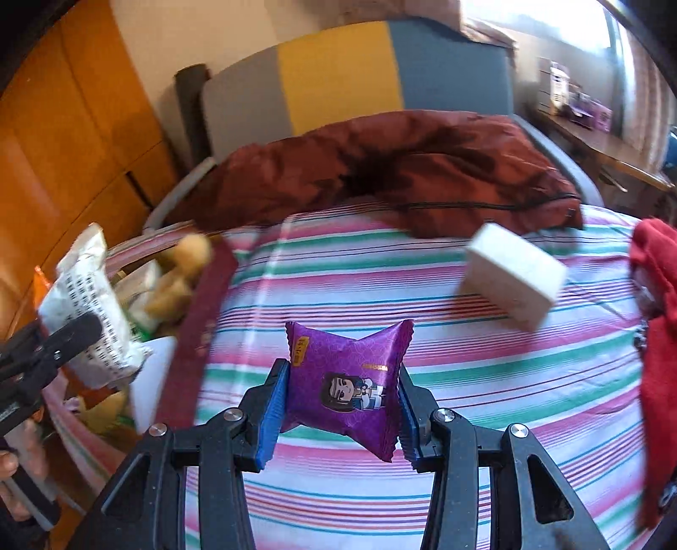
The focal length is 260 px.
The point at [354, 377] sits 93 mm from the camera.
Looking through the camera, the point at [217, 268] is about 269 mm away.
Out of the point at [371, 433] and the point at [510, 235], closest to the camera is the point at [371, 433].
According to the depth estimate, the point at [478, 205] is 260 mm from the camera.
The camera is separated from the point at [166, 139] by 1018 mm.
